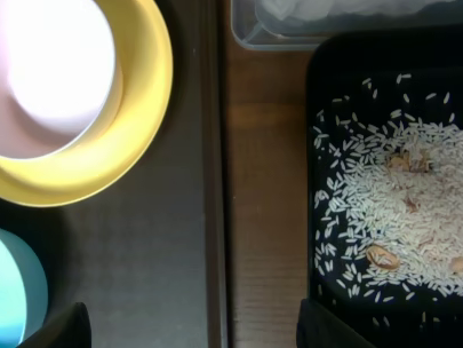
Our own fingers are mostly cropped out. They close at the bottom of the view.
the black tray at x=455, y=56 in-plane end effector correction ... right by 0.161 m / up by 0.056 m
tool tip to the yellow plate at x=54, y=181 ... 0.215 m
axial distance tip to the black tray at x=455, y=56 ... 0.165 m
